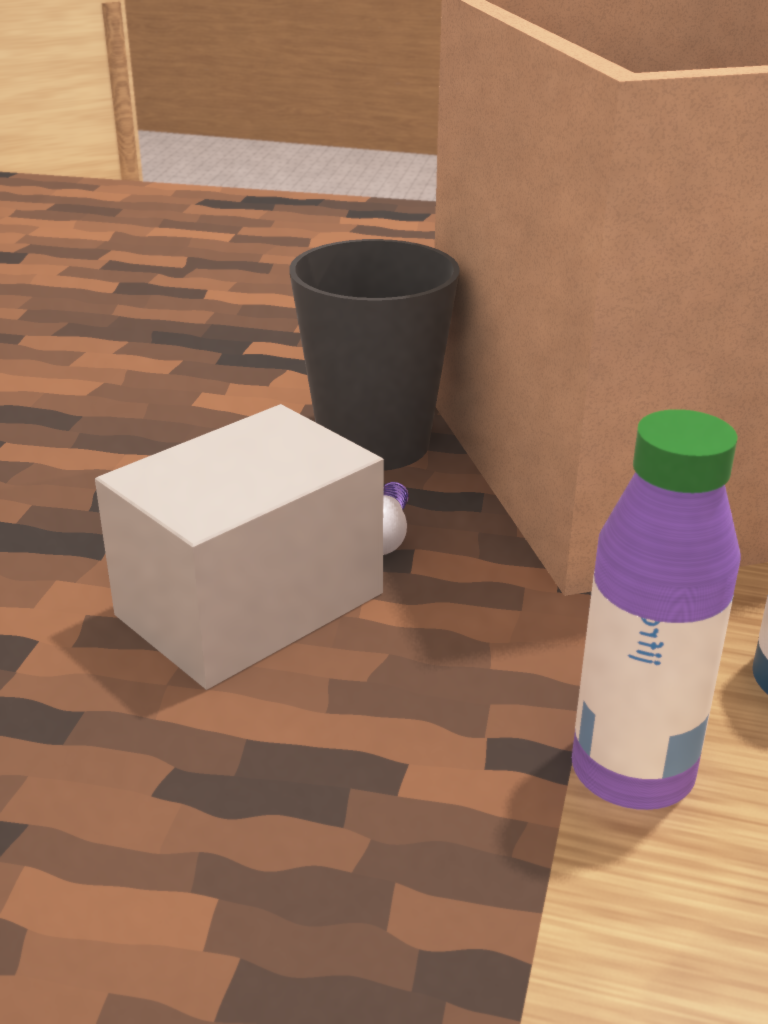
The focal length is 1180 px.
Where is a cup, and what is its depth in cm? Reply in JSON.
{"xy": [375, 340], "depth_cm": 56.9}
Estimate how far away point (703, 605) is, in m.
0.373
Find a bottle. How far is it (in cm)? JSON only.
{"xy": [658, 615], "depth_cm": 37.4}
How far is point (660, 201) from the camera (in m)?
0.438
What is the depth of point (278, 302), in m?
0.812
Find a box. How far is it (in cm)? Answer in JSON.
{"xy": [242, 540], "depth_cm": 45.1}
